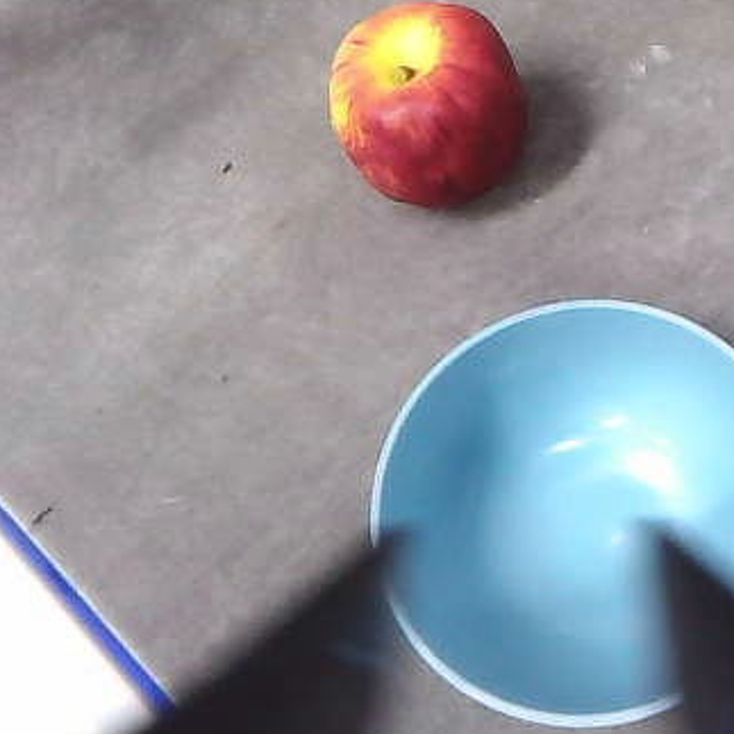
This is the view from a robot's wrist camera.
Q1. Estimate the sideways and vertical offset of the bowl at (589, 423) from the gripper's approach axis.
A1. 2.2 cm to the right, then 8.7 cm down

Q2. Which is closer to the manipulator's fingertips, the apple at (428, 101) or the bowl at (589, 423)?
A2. bowl

